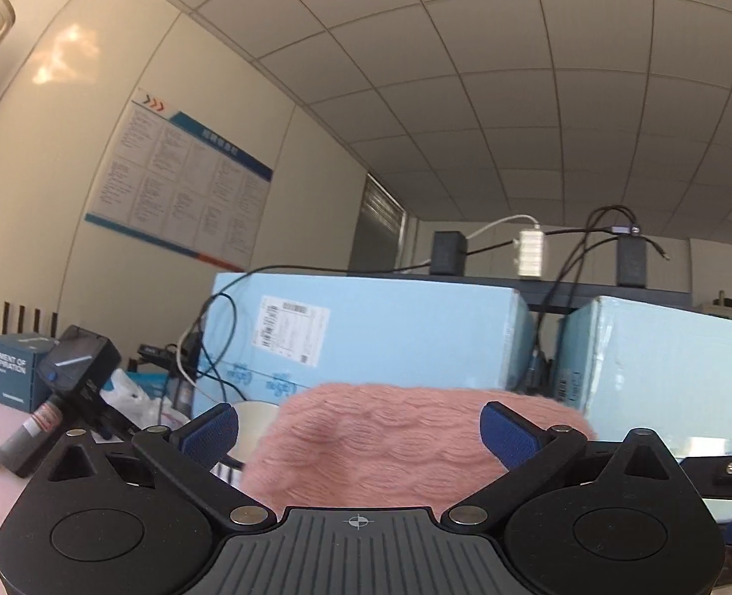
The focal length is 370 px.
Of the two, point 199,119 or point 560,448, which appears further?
point 199,119

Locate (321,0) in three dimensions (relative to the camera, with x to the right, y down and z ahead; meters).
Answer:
(-0.233, -1.632, 1.557)

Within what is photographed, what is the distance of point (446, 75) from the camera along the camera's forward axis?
204.1cm

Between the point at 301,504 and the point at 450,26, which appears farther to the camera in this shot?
the point at 450,26

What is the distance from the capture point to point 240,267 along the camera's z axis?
2.353 m

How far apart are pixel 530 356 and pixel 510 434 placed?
0.268 m

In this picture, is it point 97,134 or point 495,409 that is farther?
point 97,134

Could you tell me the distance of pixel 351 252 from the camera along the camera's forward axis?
3.478 m

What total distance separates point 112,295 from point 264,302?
1557mm

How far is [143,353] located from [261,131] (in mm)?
2170

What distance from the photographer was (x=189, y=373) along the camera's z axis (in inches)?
21.21

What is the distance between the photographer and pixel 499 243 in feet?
13.249

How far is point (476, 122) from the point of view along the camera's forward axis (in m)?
2.466

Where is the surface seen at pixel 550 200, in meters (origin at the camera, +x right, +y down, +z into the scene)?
(1.827, -0.976, 3.317)

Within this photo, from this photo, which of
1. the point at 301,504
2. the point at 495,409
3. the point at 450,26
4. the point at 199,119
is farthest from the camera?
the point at 199,119

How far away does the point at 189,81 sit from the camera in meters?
1.785

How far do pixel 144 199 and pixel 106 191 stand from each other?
9.27 inches

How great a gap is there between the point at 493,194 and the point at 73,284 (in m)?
3.568

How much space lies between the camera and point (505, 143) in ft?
8.664

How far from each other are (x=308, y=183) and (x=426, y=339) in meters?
2.691

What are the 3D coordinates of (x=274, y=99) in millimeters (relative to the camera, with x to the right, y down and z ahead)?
(-657, -1456, 2413)

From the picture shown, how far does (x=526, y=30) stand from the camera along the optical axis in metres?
1.481

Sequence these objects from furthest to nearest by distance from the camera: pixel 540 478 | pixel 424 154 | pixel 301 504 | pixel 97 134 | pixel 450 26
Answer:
pixel 424 154
pixel 450 26
pixel 97 134
pixel 301 504
pixel 540 478
